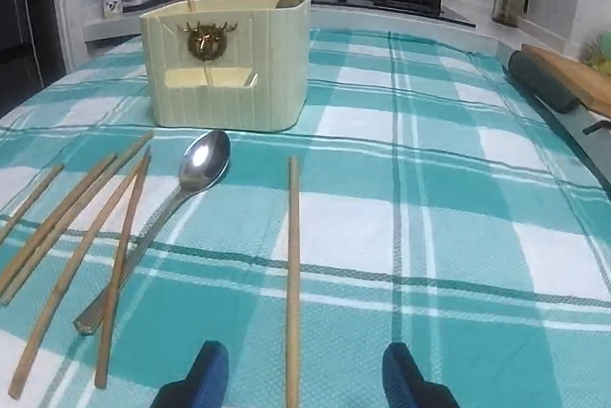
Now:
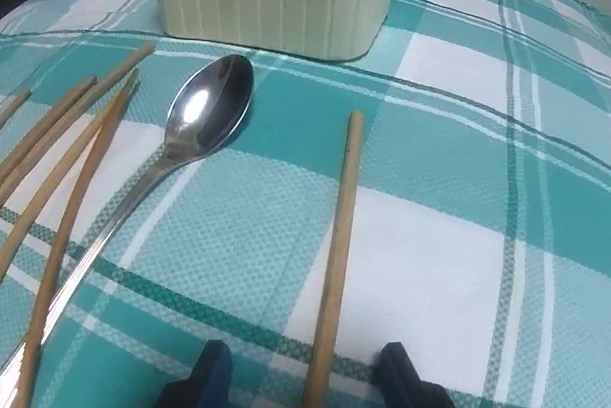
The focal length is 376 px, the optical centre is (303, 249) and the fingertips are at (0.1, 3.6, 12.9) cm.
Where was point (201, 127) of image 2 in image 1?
[206, 167]
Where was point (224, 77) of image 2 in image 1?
[213, 143]
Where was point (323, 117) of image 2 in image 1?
[273, 162]
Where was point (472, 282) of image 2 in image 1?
[376, 226]
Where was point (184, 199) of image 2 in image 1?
[199, 209]
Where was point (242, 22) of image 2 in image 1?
[213, 112]
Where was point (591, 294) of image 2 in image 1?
[462, 222]
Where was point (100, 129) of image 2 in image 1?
[132, 181]
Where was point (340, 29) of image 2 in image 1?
[276, 111]
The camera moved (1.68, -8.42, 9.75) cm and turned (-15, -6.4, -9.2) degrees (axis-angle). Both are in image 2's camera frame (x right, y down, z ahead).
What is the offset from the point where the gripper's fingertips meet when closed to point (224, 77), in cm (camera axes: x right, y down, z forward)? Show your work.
In image 1: (213, 143)
Lens distortion: too large to triangulate
Depth by eye ≈ 16.5 cm
Right of the camera ≈ -3.8 cm
Down from the camera ≈ -8.3 cm
Offset = (right, down, depth) − fingertips = (-3.8, -8.3, 16.5) − (0.1, 3.6, 12.9) = (-3.9, -11.9, 3.6) cm
Between the fingers? no
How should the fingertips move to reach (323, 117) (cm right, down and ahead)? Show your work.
In image 1: (273, 162)
Lens distortion: small
Corrected for the turn = (273, 162) rotated by (15, 6.4, 9.2) degrees = (338, 49)
Disparity in y = 49 − 117 = -68 px
Pixels from centre = 49 − 249 = -200 px
Depth = (focal length × move down − pixels from centre × move ahead) ÷ disparity = (376 × (-8.42) − (-200) × 9.75) ÷ (-68) = (-3165.92 − (-1950)) ÷ (-68) = -1215.92 ÷ (-68) = 17.9 cm
Right of the camera ≈ 1.0 cm
Down from the camera ≈ -6.5 cm
Offset = (right, down, depth) − fingertips = (1.0, -6.5, 17.9) − (0.1, 3.6, 12.9) = (0.9, -10.1, 5.0) cm
Between the fingers? no
